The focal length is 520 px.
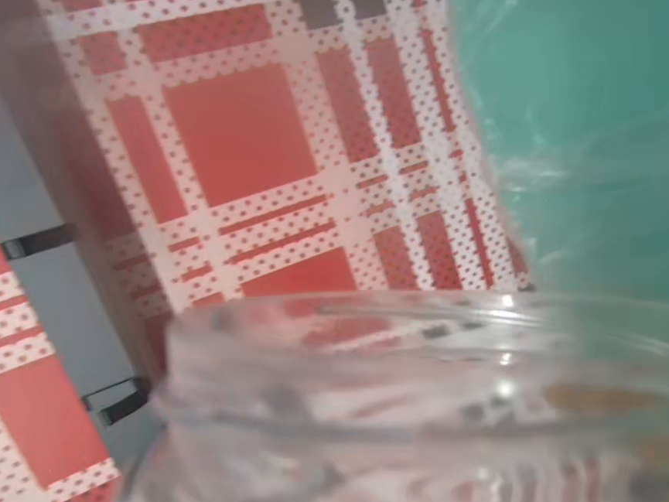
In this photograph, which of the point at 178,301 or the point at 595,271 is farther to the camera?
the point at 178,301

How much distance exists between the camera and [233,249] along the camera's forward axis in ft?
1.198

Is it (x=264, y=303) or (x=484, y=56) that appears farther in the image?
(x=264, y=303)

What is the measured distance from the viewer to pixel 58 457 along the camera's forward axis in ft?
1.166

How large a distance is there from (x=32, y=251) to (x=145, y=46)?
0.411 ft

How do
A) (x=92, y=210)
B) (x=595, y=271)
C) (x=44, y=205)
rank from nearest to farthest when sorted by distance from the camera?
(x=595, y=271)
(x=44, y=205)
(x=92, y=210)

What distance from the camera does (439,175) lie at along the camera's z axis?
390 mm

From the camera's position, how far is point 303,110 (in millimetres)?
367

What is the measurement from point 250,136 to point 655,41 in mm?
252

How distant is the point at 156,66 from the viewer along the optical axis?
1.144 ft

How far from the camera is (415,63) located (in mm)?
380

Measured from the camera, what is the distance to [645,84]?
16.9 centimetres

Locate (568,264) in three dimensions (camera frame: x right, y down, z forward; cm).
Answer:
(8.1, 0.4, 16.7)

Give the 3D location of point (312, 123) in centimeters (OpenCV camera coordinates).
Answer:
(-1.0, -7.8, 36.9)

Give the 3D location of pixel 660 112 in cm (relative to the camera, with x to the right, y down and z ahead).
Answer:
(11.6, -4.7, 16.9)

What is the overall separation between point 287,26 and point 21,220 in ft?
0.593

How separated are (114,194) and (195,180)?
0.043m

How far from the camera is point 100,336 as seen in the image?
0.313 m

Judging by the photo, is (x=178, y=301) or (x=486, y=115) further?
(x=178, y=301)

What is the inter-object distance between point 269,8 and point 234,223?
127 mm

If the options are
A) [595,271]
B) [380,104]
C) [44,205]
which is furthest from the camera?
[380,104]

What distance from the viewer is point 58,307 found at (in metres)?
0.308

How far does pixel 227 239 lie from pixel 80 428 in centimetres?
13.7
